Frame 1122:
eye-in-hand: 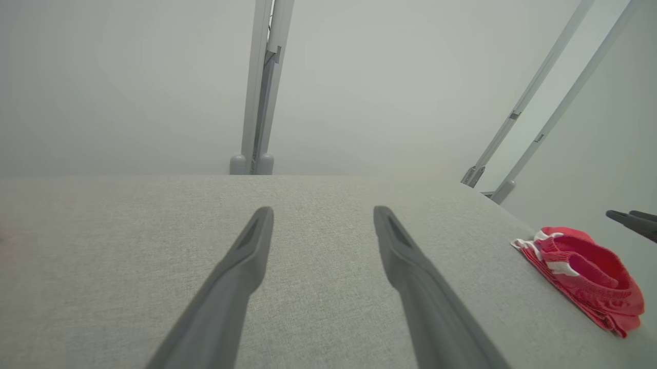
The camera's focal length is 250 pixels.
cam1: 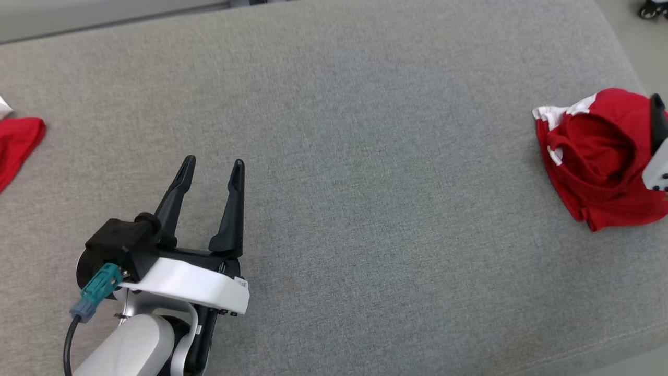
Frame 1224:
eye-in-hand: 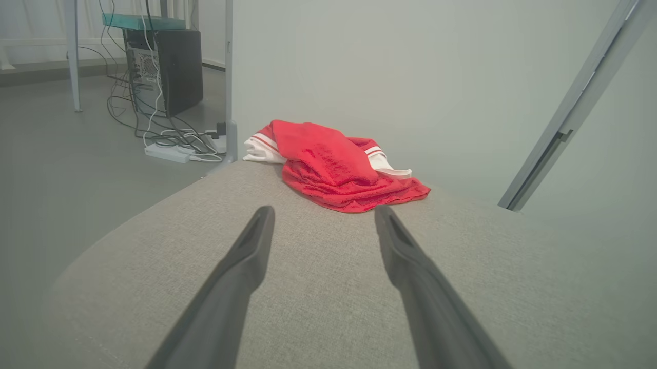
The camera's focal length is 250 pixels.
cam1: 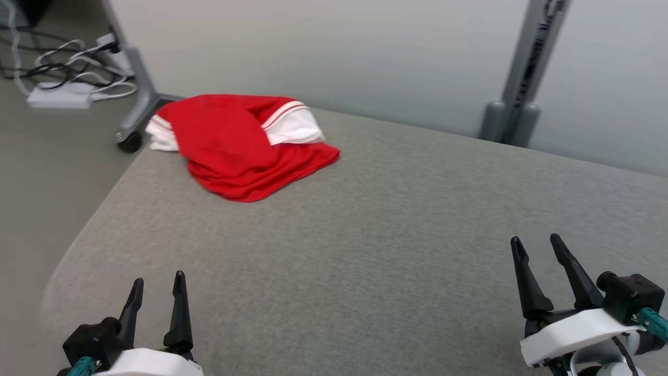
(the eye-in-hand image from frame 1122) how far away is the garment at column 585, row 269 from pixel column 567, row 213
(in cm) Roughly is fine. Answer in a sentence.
Measured point to point, pixel column 567, row 213 and the garment at column 585, row 269 are 84cm apart.

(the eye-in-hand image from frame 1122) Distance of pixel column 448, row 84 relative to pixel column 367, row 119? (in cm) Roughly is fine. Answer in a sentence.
The vector from pixel column 367, row 119 to pixel column 448, row 84 has a length of 30cm.

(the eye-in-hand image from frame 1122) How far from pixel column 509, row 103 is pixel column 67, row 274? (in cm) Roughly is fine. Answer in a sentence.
distance from pixel column 67, row 274 to pixel column 509, row 103 is roughly 128cm

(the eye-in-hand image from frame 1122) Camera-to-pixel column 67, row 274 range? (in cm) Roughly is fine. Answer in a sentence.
The distance from the camera to pixel column 67, row 274 is 17cm.

